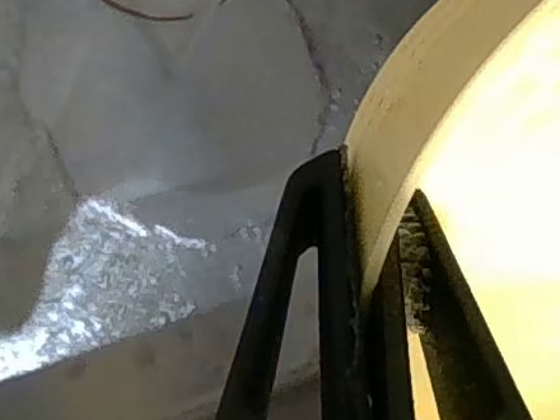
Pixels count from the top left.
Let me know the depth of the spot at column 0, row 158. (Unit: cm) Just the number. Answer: 41.5
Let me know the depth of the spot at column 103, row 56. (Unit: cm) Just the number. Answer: 44.1
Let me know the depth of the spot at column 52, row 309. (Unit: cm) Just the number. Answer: 41.3
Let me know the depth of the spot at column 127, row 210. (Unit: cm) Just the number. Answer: 43.4
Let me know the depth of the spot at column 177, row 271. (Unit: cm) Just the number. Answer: 43.9
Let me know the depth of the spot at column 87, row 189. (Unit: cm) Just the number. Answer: 42.8
